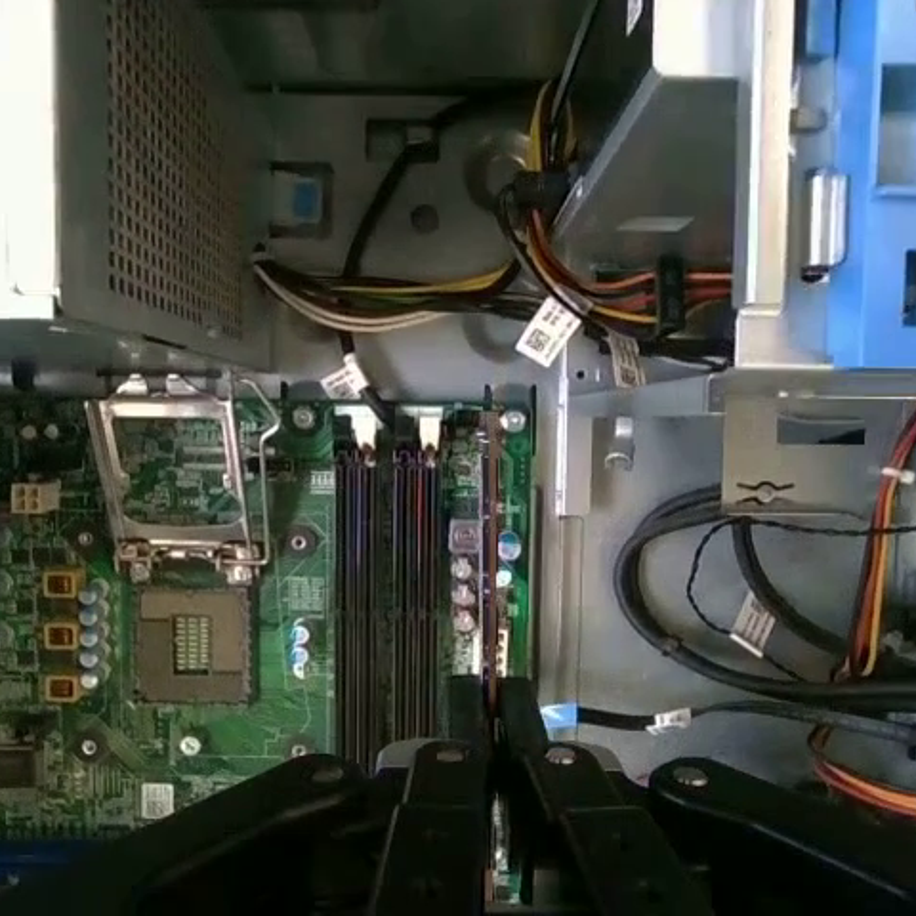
Q: Jaw opening for the processor socket? Give it in cm.
A: That'd be about 3.9 cm.
Q: distance between the motherboard at column 20, row 575 and the processor socket at column 193, row 640? Give it in cm.
A: My estimate is 6.5 cm.
Q: What's the camera depth reading for the motherboard? Give it in cm.
A: The motherboard sits about 26.2 cm away.
